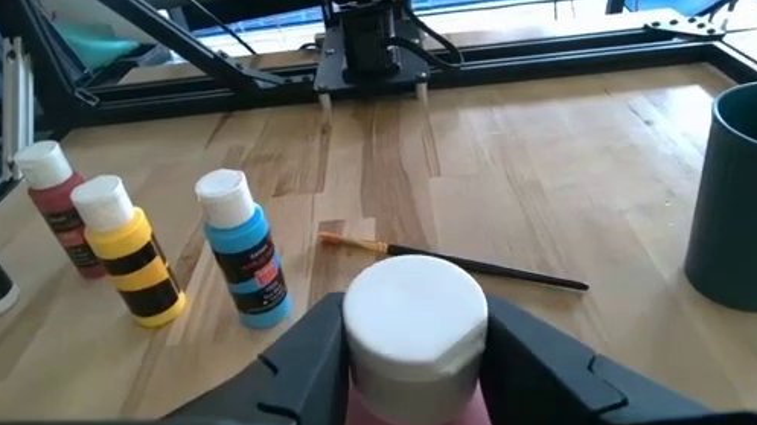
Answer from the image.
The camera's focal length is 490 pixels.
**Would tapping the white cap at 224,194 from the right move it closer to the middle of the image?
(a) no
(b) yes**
a

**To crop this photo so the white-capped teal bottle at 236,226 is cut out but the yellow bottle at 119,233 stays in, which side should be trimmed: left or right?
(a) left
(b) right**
b

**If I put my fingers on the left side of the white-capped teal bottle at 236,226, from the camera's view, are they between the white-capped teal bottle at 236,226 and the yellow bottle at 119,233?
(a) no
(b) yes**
b

